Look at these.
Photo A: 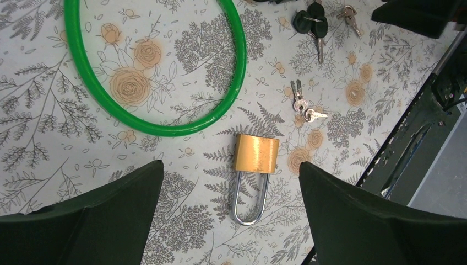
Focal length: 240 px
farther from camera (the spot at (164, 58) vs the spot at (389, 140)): the spot at (389, 140)
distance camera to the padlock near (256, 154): 29 centimeters
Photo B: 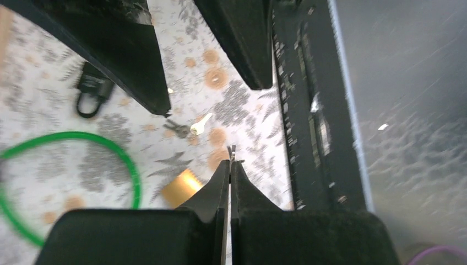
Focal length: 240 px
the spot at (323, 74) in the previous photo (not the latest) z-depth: 35 centimeters
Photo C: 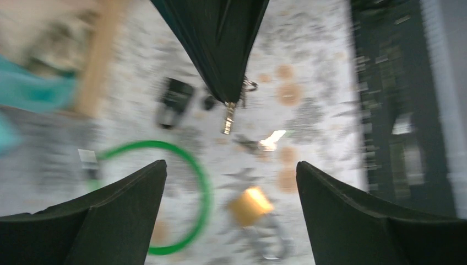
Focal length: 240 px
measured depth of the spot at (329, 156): 38 centimeters
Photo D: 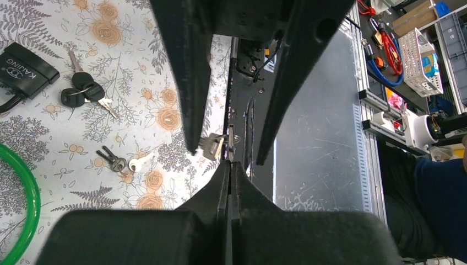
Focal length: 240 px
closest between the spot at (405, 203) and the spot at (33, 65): the spot at (33, 65)
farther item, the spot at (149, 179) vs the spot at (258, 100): the spot at (258, 100)
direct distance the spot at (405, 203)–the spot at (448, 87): 318 centimeters
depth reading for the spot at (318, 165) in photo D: 60 centimeters
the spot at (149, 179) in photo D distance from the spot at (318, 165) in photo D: 41 centimeters
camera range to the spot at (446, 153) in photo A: 48 centimeters
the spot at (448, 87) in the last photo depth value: 303 centimeters
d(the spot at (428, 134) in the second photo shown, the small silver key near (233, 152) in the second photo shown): 36 centimeters
